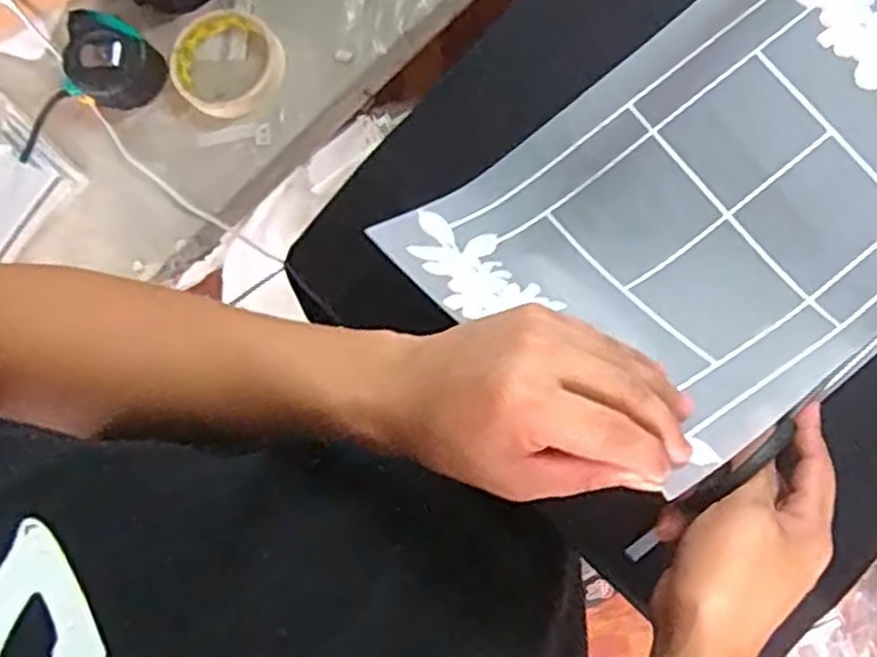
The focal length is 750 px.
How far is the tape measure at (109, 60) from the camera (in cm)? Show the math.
Endpoints: (61, 62), (167, 62)
Real span ≈ 9.1 cm
Apparent span = 167 - 61 = 106 px
Distance = focal length · real span / apparent span = 750 · 9.1 / 106 = 64.4 cm
